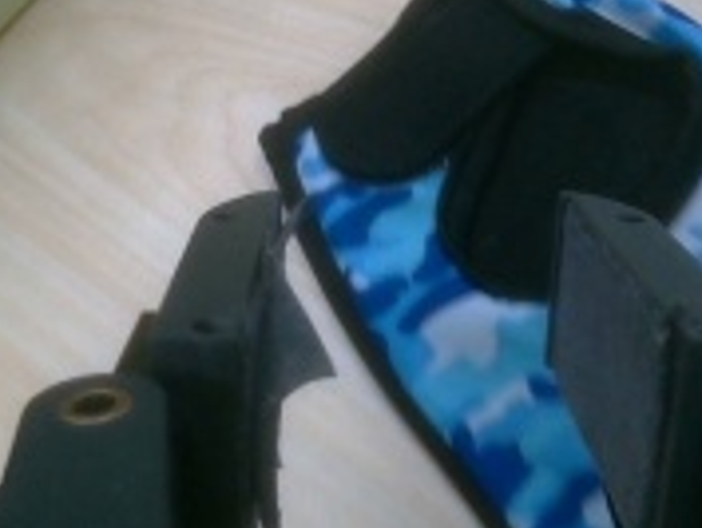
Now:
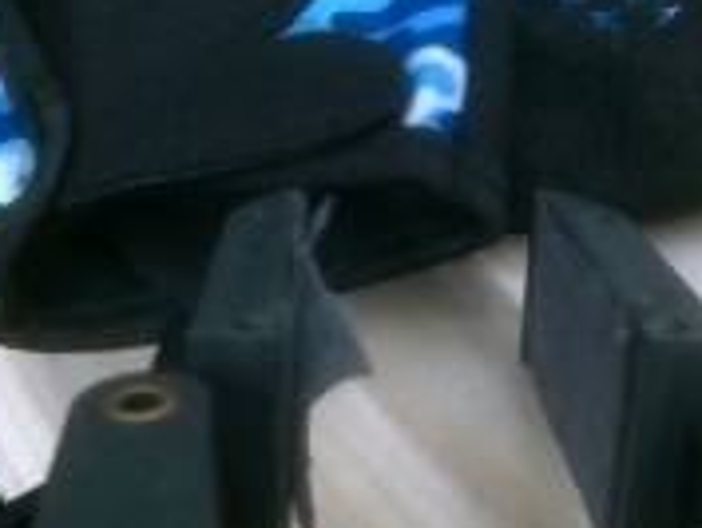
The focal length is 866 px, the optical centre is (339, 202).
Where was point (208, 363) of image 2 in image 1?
on the gripper
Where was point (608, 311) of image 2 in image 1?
on the gripper
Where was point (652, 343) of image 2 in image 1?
on the gripper
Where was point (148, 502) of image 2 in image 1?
on the gripper
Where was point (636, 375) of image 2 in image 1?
on the gripper
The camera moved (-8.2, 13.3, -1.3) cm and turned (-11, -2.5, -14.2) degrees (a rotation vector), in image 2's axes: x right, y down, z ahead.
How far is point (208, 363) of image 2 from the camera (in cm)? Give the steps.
Same point in image 1: it moves with the camera, so can't triangulate
Depth by eye ≈ 6.9 cm
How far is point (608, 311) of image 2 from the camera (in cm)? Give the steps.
Same point in image 1: it moves with the camera, so can't triangulate
Depth by eye ≈ 7.4 cm
